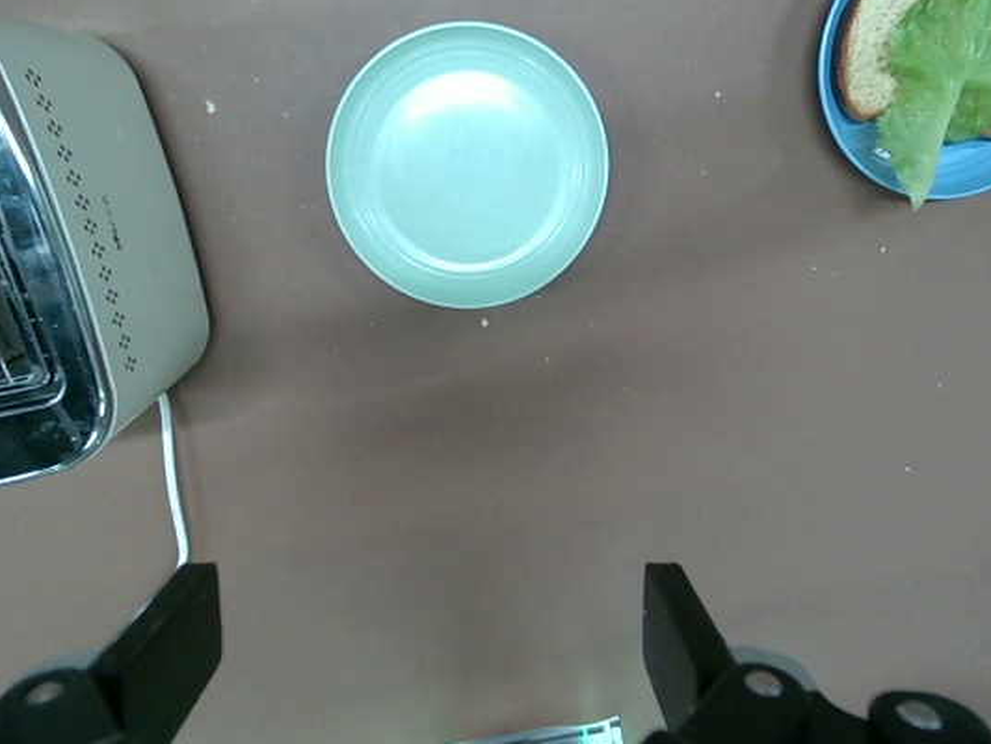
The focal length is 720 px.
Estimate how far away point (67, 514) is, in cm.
58.5
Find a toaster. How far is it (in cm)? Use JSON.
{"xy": [34, 231], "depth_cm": 35.1}
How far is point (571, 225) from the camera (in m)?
0.526
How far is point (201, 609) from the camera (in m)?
0.142
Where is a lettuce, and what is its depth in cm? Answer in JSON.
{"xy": [971, 54], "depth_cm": 47.3}
